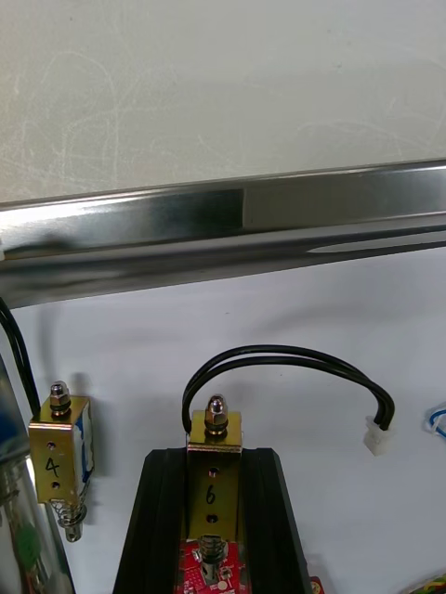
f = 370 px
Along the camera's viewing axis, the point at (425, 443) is 132 mm out.
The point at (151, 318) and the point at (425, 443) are 109 mm apart.
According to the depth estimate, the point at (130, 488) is 127 mm from the camera.
